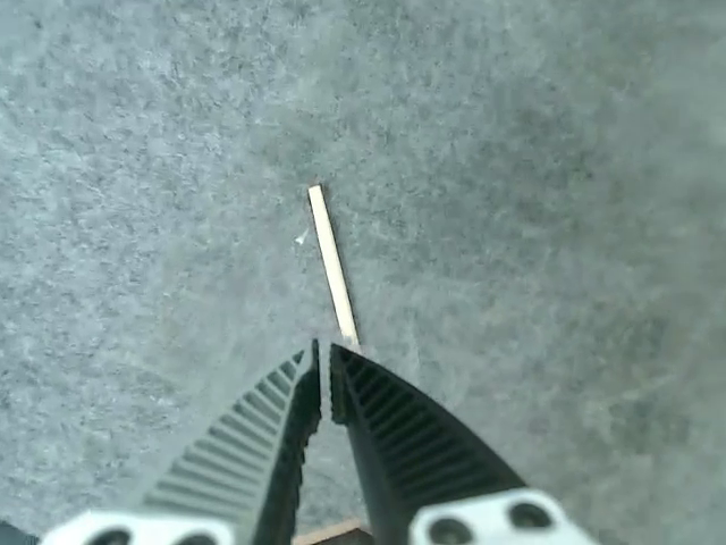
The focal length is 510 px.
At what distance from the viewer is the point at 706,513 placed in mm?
242

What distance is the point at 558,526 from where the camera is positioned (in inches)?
2.83

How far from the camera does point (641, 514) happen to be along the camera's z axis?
0.796 ft

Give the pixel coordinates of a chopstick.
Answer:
(332, 267)

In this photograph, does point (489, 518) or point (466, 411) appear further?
point (466, 411)

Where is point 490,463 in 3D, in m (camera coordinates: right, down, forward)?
(0.023, 0.032, 0.085)

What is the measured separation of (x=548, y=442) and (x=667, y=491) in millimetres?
68

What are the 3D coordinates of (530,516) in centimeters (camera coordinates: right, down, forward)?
(2.6, 3.6, 7.5)

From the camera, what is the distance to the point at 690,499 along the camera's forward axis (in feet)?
0.776

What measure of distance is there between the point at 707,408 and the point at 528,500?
0.180 meters

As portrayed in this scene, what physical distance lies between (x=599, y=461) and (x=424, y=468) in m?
0.176

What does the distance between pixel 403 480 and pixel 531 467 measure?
16.9 cm

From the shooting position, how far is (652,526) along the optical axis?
247 mm

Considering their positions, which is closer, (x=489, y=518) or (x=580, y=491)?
(x=489, y=518)

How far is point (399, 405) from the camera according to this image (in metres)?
0.102

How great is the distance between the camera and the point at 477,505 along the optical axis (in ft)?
0.246

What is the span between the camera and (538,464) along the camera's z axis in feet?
0.741
